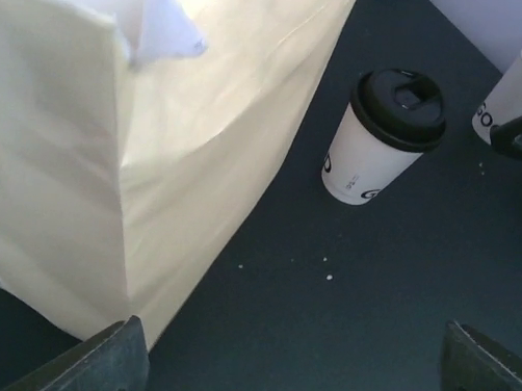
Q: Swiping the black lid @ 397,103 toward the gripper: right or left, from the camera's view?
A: left
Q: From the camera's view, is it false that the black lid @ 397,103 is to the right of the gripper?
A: no
